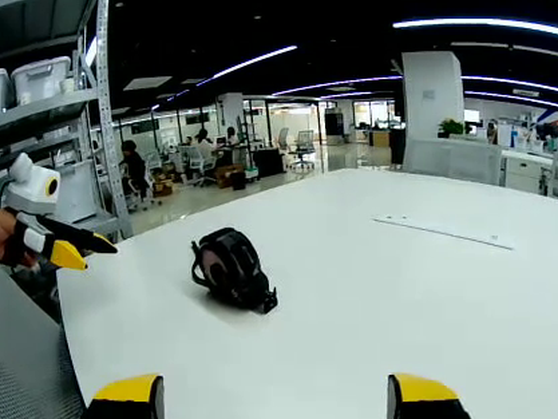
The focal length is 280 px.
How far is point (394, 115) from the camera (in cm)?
471.0
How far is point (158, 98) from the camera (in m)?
4.815
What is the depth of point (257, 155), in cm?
463.8
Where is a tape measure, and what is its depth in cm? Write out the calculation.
Position in the image: (230, 268)
Endpoints: (209, 233), (245, 308)
Apparent size = sqrt((245 - 209)**2 + (308 - 233)**2) = 83 px
True size ~ 9.7 cm
Depth = focal length * true size / apparent size = 280 * 9.7 / 83 = 32.7 cm
